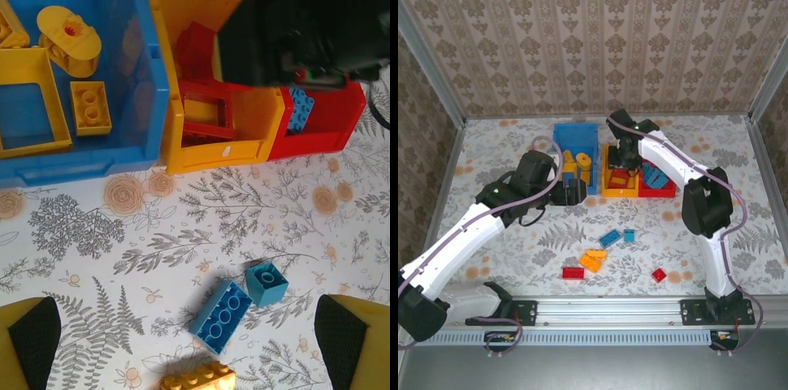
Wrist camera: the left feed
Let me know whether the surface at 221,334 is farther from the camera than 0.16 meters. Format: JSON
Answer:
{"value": true}
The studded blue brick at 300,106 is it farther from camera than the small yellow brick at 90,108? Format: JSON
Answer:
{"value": true}
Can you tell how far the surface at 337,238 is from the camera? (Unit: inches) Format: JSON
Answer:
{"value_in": 16.2}
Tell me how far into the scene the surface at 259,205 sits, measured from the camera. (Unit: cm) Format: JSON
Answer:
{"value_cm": 37.6}
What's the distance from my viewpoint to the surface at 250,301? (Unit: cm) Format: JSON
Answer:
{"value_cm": 31.8}
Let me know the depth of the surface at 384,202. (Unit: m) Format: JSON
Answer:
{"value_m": 0.464}
